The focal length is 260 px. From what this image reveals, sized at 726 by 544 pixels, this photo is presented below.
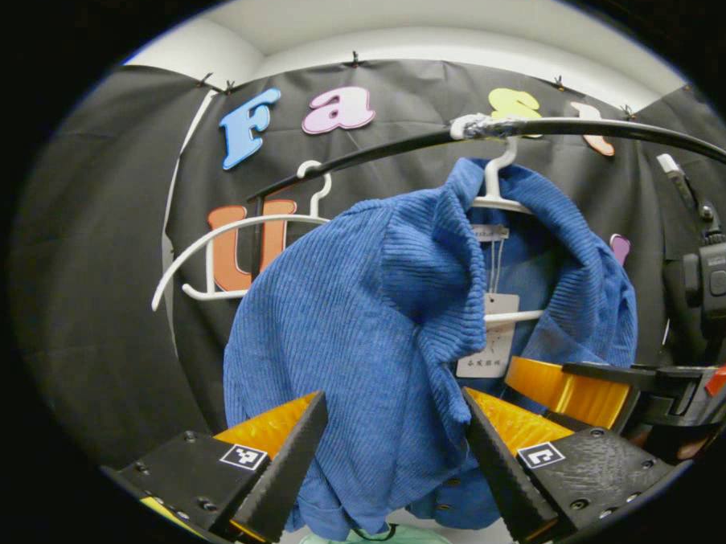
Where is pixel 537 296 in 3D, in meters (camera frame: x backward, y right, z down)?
(-0.158, 0.128, 0.020)

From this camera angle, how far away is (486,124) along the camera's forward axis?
0.144 meters

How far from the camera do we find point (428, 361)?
0.128 metres

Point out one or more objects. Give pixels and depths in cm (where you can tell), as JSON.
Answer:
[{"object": "blue ribbed shirt", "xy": [356, 326], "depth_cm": 14.3}, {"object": "empty white hanger", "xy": [272, 218]}, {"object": "black rail", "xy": [605, 127]}]

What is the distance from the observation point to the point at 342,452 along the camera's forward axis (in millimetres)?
133

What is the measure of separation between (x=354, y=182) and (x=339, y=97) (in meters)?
0.340

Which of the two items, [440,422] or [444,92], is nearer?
[440,422]

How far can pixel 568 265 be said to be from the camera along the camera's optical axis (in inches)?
4.92

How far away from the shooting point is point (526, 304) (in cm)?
16.2

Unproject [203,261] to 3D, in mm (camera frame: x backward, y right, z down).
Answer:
(-626, -455, -39)

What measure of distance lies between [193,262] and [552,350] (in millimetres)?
804

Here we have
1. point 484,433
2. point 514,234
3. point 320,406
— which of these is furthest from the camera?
point 514,234

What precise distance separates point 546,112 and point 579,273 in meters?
0.760

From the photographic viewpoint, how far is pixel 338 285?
14.6cm

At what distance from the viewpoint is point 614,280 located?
132 mm

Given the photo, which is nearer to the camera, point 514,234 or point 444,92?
point 514,234

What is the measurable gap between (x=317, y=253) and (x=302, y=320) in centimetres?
4.6

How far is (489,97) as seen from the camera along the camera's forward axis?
19.82 inches
